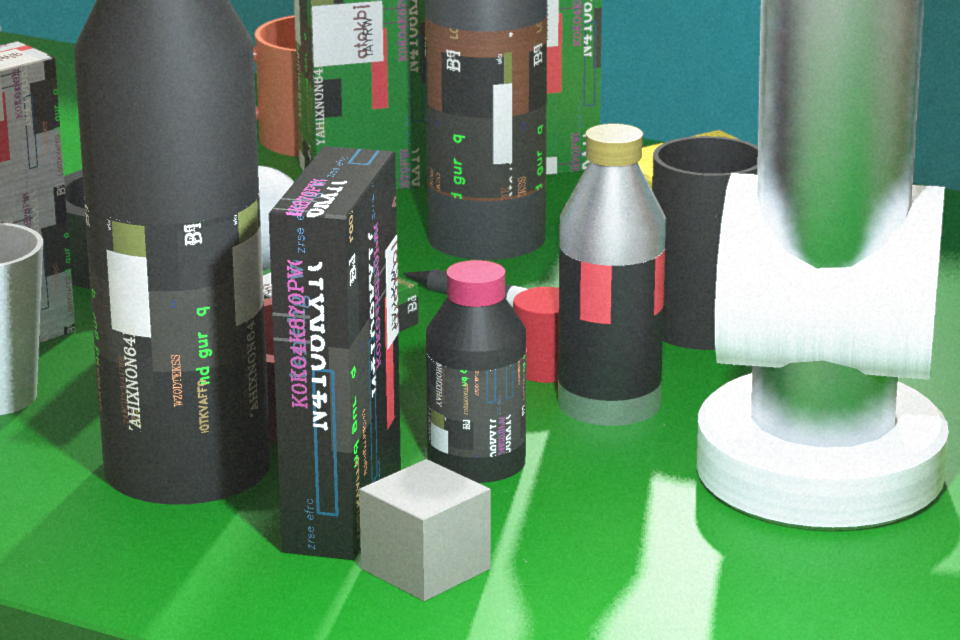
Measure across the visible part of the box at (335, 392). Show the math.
Physical size ≈ 20.3 cm
Endpoints: (331, 147), (338, 558)
Size in the image = sqrt((338 - 331)^2 + (558 - 147)^2) = 411 px
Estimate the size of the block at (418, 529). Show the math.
Physical size ≈ 6.3 cm
Endpoints: (360, 530), (489, 529)
Size in the image = sqrt((489 - 360)^2 + (530 - 529)^2) = 129 px
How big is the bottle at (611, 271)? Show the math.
Physical size ≈ 16.5 cm
Endpoints: (608, 425), (615, 124)
Size in the image = sqrt((615 - 608)^2 + (425 - 124)^2) = 301 px
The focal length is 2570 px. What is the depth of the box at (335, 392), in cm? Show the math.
Depth = focal length * physical size / size in the image = 2570 * 20.3 / 411 = 126.9 cm
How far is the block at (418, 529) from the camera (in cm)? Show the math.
Depth = focal length * physical size / size in the image = 2570 * 6.3 / 129 = 125.5 cm
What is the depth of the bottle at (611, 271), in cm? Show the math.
Depth = focal length * physical size / size in the image = 2570 * 16.5 / 301 = 140.9 cm
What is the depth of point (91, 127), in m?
1.25
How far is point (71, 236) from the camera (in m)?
1.57
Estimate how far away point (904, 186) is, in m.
1.24
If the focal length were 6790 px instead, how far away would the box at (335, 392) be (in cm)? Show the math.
Depth = focal length * physical size / size in the image = 6790 * 20.3 / 411 = 335.4 cm
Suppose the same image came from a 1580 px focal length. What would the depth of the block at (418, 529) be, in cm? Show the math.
Depth = focal length * physical size / size in the image = 1580 * 6.3 / 129 = 77.2 cm
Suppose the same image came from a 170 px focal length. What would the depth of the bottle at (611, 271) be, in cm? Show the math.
Depth = focal length * physical size / size in the image = 170 * 16.5 / 301 = 9.3 cm
